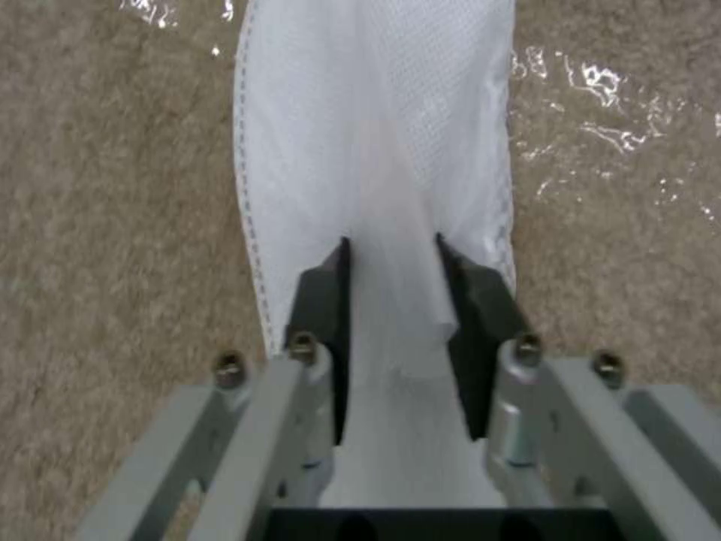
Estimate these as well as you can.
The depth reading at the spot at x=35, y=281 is 141 millimetres.
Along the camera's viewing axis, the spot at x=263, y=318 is 136 millimetres out.
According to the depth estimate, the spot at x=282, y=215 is 135 millimetres from the camera.
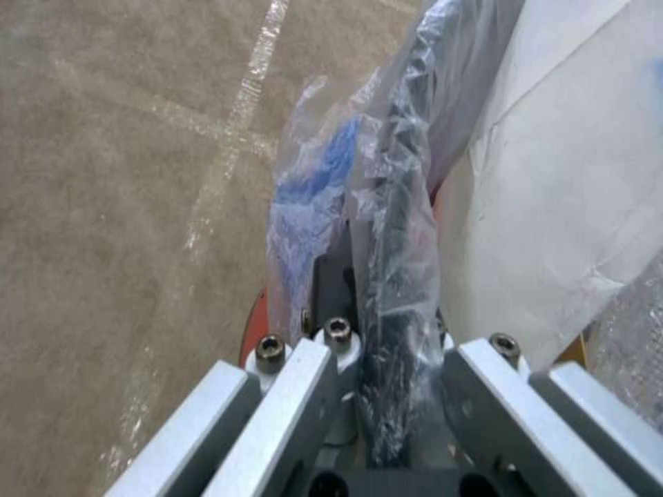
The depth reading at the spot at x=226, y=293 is 497 millimetres.
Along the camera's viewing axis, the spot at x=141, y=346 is 438 millimetres out.
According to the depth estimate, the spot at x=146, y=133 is 588 millimetres from the camera.
